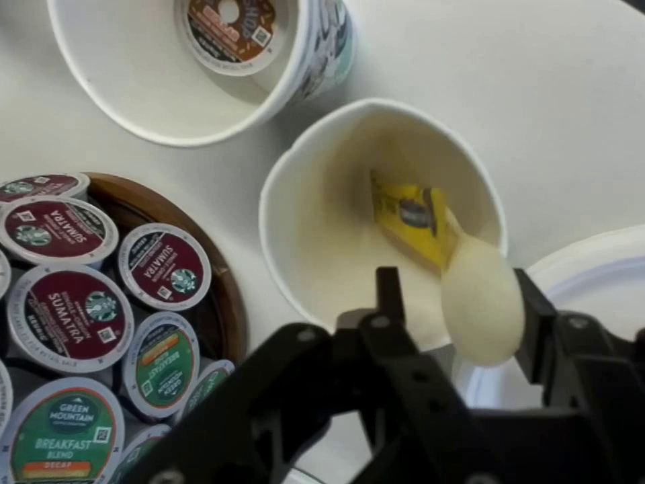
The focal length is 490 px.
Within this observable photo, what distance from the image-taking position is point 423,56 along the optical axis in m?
0.250

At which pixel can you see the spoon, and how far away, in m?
(483, 305), 0.144 m

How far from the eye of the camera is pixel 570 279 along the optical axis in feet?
0.795

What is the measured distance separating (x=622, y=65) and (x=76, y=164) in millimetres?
321

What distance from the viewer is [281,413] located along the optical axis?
101 millimetres

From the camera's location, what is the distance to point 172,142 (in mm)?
163

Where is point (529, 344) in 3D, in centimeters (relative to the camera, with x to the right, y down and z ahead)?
(6.0, 3.0, 13.8)

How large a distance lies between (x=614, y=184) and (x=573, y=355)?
173 mm

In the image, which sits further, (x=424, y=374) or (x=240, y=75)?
(x=240, y=75)

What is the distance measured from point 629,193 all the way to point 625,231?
0.021 meters

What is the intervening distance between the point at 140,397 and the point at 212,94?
14.0 cm

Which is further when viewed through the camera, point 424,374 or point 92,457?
point 92,457

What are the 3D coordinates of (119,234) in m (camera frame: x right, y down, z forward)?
(-0.104, -0.004, 0.262)

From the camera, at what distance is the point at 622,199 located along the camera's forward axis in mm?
240

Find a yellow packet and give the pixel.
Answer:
[411,216]

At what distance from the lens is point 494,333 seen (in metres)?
0.141

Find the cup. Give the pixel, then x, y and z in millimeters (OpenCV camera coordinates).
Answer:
(308, 236), at (-5, -2, 192)

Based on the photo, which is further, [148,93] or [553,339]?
[148,93]

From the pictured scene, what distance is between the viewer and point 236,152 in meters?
0.296

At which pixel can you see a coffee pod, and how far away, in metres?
(234, 34), 0.205 metres

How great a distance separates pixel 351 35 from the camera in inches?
9.72
